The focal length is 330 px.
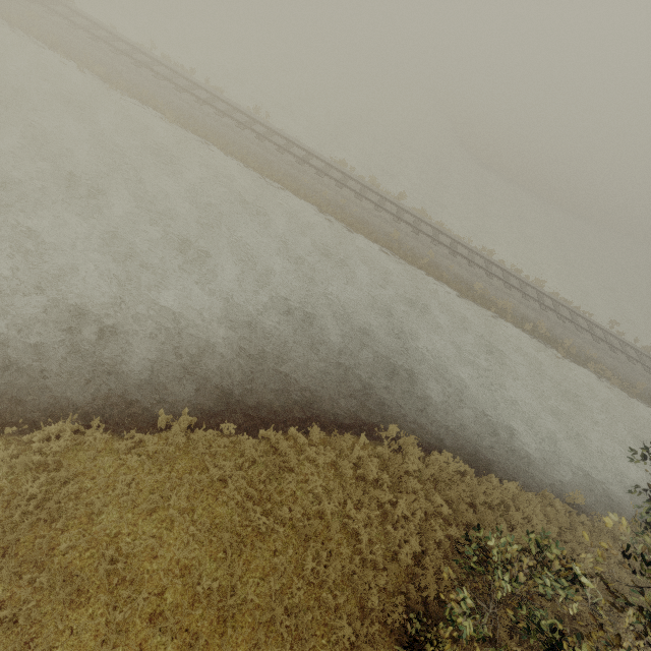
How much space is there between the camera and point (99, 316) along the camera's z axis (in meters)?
10.2

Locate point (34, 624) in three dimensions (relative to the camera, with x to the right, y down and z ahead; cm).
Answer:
(-538, 551, 600)

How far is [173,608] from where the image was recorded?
6836 mm

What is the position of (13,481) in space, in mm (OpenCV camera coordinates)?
(-6753, 3382, 7051)

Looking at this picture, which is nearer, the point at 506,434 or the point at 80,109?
the point at 506,434

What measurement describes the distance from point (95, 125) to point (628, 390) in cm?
3411

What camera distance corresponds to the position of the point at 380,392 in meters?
12.7

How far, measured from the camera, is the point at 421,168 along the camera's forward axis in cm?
3234

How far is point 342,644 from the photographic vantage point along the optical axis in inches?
287

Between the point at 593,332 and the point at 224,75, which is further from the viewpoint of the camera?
the point at 224,75

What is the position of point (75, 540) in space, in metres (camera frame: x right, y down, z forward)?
(-5.28, 4.55, 6.88)

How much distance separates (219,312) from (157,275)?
8.83 feet

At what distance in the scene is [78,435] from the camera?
25.9ft

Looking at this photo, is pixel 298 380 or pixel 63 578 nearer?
pixel 63 578

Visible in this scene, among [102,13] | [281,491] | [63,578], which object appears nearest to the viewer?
[63,578]

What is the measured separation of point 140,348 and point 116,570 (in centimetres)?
565

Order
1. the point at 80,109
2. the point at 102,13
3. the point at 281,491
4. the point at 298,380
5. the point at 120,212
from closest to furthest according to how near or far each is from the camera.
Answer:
1. the point at 281,491
2. the point at 298,380
3. the point at 120,212
4. the point at 80,109
5. the point at 102,13

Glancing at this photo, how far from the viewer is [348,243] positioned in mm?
18594

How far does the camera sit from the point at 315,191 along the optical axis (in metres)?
19.5

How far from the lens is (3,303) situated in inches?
369

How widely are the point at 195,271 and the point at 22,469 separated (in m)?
7.98
